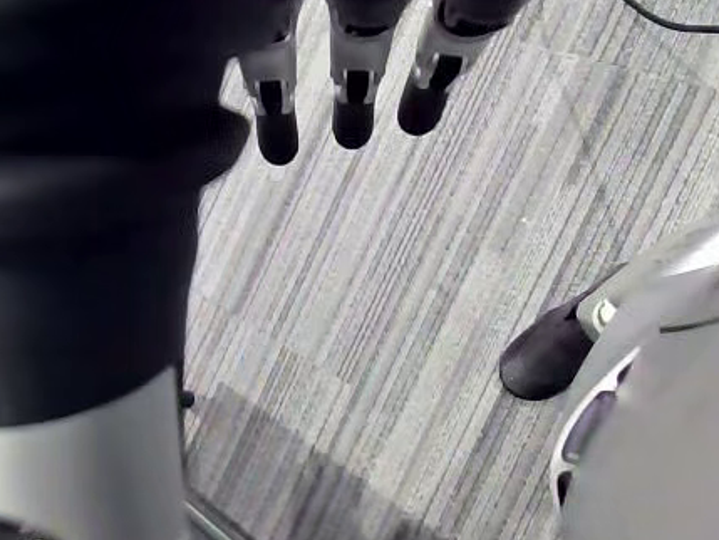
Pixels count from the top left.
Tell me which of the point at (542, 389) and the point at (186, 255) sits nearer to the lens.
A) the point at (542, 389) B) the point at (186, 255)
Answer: B) the point at (186, 255)
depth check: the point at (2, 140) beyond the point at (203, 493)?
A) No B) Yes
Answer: A) No
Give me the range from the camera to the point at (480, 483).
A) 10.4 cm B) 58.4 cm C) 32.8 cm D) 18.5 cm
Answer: B) 58.4 cm
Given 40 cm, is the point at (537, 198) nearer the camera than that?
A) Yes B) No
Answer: B) No
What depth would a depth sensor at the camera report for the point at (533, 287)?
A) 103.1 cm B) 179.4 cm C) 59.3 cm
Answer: C) 59.3 cm
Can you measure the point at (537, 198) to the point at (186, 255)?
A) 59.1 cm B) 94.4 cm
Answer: A) 59.1 cm
